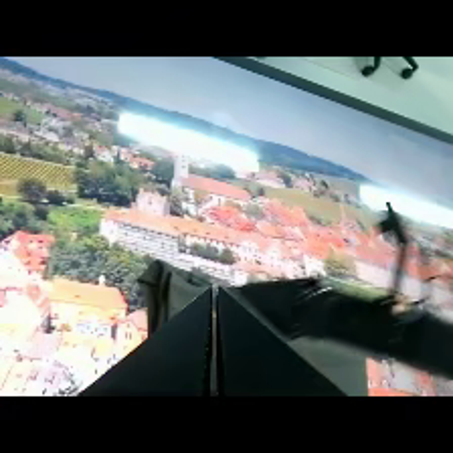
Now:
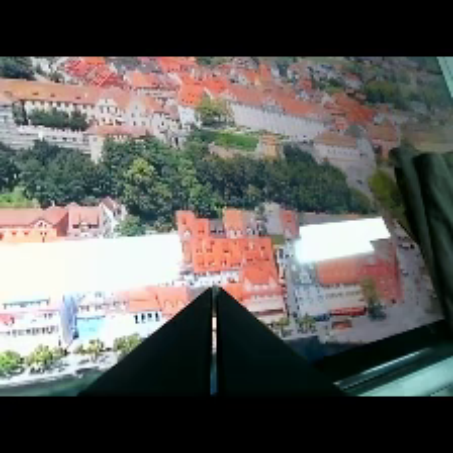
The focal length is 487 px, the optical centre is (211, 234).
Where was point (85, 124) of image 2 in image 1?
[233, 260]
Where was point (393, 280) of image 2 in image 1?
out of view
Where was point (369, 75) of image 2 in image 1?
out of view
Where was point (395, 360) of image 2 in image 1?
out of view
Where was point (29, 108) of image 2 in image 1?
[189, 241]
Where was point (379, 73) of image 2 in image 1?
out of view
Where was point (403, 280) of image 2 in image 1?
out of view
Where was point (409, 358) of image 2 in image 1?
out of view
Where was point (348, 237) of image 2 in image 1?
out of view
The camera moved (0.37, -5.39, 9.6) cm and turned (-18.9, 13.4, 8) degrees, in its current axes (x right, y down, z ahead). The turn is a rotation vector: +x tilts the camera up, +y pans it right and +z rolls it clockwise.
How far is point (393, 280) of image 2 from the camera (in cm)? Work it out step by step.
In image 1: out of view, so can't triangulate
Depth by eye ≈ 76.7 cm
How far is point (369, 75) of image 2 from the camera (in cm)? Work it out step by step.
In image 1: out of view, so can't triangulate
Depth by eye ≈ 90.1 cm
